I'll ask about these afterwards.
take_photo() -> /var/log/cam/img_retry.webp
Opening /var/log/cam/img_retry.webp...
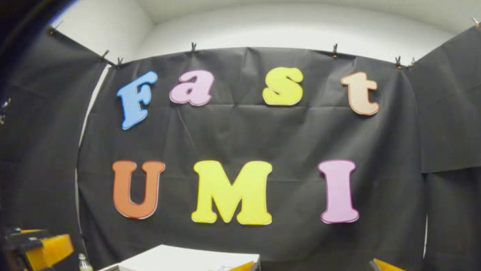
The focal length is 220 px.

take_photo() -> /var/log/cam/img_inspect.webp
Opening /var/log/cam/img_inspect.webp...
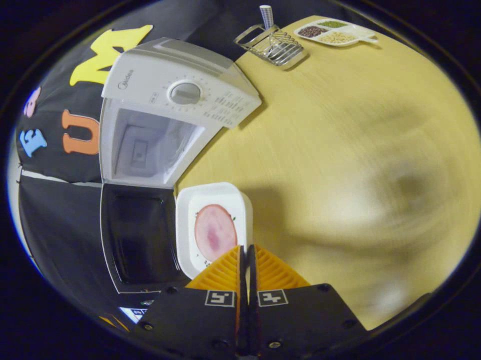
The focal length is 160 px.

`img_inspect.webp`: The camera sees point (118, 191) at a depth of 0.36 metres.
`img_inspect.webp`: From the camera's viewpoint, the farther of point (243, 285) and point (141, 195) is point (141, 195).
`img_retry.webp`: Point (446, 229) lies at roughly 0.50 metres from the camera.
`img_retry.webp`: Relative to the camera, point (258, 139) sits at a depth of 0.96 metres.
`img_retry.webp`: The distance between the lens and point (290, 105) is 0.99 metres.
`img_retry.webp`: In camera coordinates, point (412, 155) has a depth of 0.79 metres.
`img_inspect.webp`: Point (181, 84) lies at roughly 0.16 metres from the camera.
